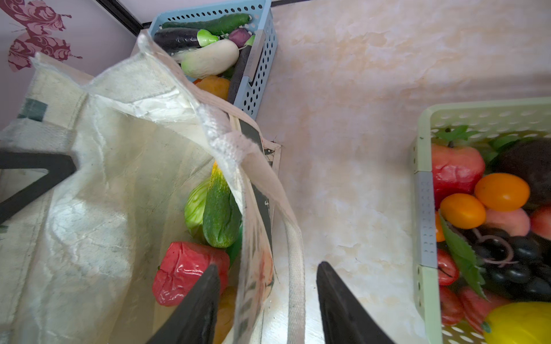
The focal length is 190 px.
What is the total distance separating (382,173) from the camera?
27.0cm

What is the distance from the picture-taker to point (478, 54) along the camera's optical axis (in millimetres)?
264

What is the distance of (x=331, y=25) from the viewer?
1.181ft

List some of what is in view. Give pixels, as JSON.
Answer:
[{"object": "cream handle strap", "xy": [294, 268]}]

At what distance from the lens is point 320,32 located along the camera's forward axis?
1.196 ft

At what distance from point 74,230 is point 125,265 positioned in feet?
0.191

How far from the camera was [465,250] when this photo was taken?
6.34 inches

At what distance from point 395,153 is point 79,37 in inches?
32.03

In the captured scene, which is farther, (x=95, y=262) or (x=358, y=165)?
(x=358, y=165)

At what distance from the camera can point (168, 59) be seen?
114 millimetres

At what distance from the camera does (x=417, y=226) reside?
7.07 inches

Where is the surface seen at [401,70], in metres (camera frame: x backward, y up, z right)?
(-0.295, 0.134, 0.204)

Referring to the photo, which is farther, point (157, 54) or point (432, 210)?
point (432, 210)

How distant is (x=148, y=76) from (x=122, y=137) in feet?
0.350

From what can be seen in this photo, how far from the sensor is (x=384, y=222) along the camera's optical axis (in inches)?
10.02

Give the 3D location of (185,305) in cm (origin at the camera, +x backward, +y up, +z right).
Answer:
(-6.8, -4.7, -2.9)
